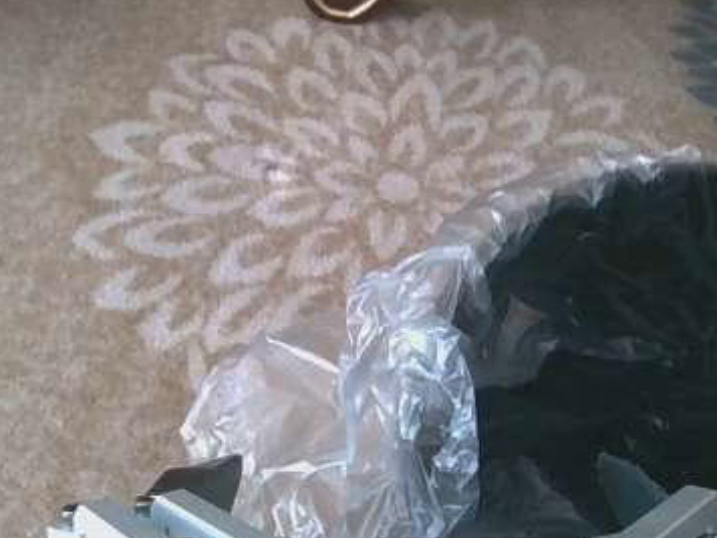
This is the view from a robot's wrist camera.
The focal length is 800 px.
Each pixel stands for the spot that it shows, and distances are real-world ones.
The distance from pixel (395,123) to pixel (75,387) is 32 cm.
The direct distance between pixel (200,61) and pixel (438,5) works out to 23 cm.
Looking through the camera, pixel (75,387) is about 49 cm away.
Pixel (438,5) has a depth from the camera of 74 cm.
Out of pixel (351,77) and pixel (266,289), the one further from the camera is pixel (351,77).
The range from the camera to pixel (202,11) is 72 cm.
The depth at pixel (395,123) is 65 cm.
